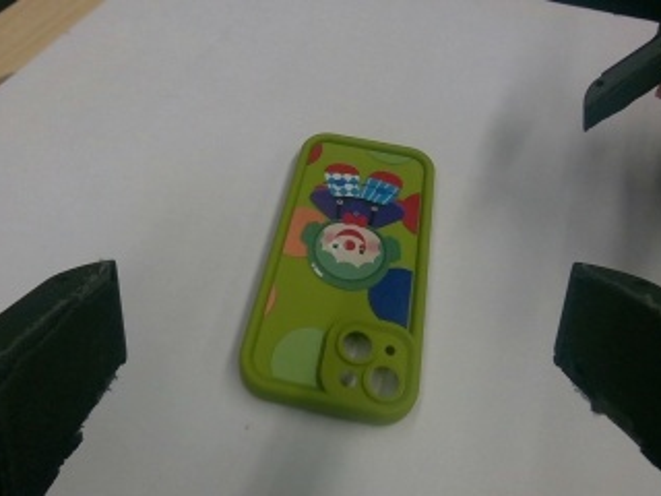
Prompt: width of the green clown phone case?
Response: 0.074 m

